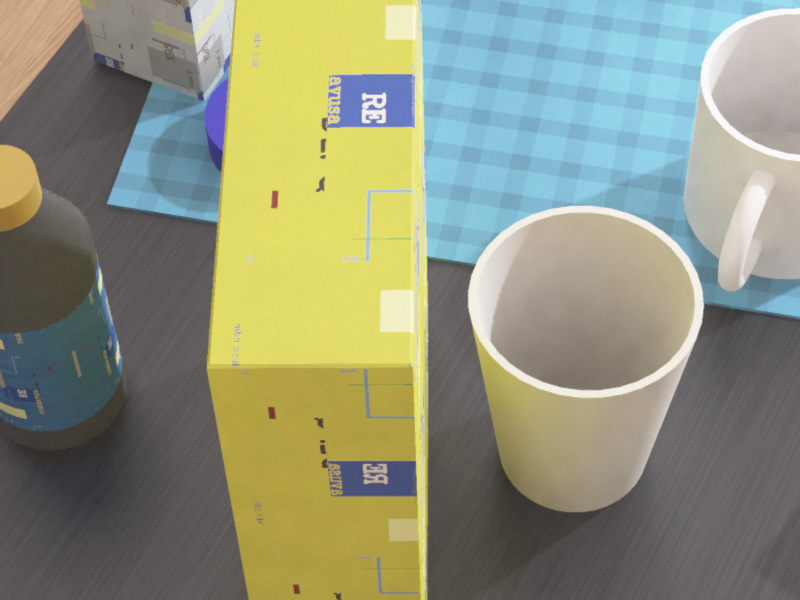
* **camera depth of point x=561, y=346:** 83.6 centimetres
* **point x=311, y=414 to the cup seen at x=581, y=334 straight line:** 28.9 centimetres
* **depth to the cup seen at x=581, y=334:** 83.0 centimetres
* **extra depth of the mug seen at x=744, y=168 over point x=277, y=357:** 29.7 centimetres
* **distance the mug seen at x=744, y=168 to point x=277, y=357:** 35.0 centimetres
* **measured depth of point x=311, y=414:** 55.8 centimetres
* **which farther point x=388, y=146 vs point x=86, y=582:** Point x=86, y=582
